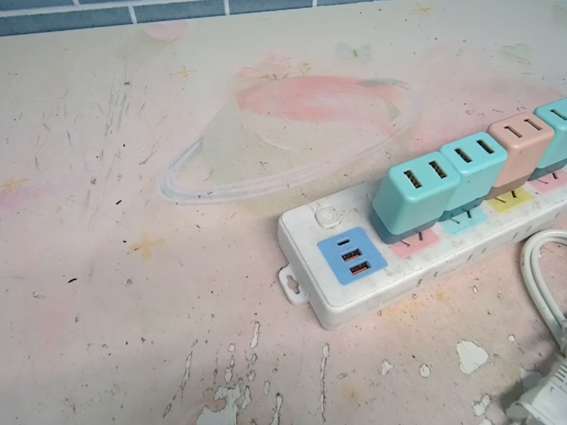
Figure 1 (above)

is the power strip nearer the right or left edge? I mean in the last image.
right
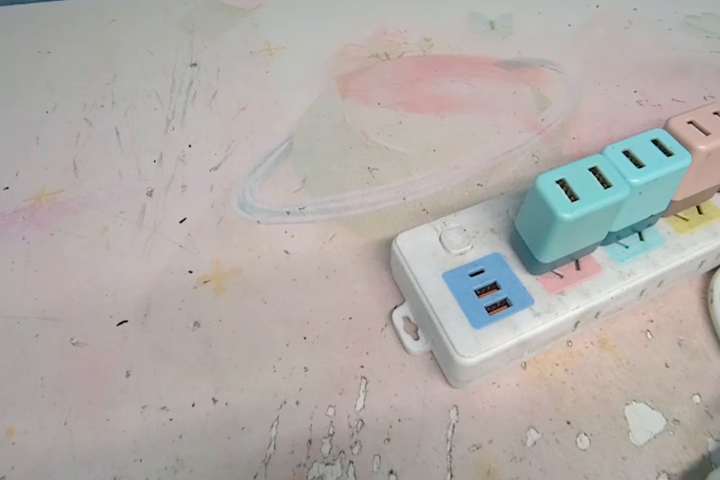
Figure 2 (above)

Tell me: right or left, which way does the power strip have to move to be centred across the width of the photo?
left
